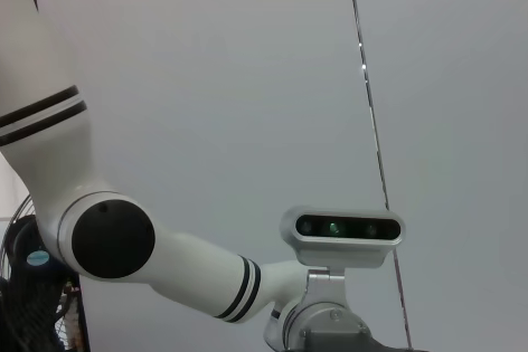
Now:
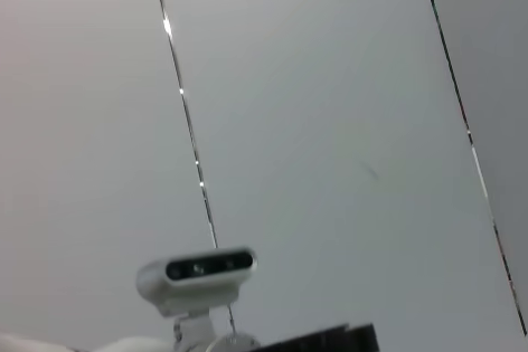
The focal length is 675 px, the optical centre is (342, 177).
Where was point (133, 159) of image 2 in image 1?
[298, 43]
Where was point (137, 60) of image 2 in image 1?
out of view
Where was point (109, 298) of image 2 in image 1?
[273, 178]
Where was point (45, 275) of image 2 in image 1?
[218, 152]
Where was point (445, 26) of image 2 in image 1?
out of view
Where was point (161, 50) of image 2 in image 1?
out of view
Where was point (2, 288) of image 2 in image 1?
[181, 161]
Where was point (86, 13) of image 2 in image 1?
out of view
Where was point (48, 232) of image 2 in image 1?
[220, 112]
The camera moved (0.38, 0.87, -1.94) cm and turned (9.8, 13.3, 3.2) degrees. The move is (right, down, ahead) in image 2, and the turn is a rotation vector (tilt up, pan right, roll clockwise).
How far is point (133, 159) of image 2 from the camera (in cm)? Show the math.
Match in image 1: (298, 43)
Lens distortion: small
Without the rotation = (298, 43) rotated by (-9.8, -13.3, -3.2) degrees = (133, 165)
Shift in y = 165 - 159 = 6 px, too small to triangulate
Depth ~ 89.9 cm
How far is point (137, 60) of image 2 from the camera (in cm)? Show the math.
Match in image 1: out of view, so can't triangulate
Depth ~ 92.3 cm
